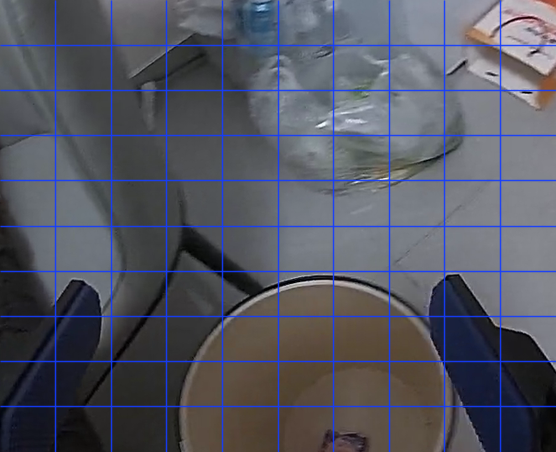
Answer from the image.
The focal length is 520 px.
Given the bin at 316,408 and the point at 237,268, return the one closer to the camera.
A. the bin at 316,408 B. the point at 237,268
A
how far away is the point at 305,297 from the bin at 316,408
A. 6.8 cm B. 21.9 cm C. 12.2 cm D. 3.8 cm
B
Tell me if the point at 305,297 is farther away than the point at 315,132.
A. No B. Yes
A
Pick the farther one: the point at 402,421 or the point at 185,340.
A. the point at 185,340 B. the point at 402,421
A
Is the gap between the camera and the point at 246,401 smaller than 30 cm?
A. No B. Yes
A
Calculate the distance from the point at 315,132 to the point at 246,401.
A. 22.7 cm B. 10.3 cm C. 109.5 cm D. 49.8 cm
D
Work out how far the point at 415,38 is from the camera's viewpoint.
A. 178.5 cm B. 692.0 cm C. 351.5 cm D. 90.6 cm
D
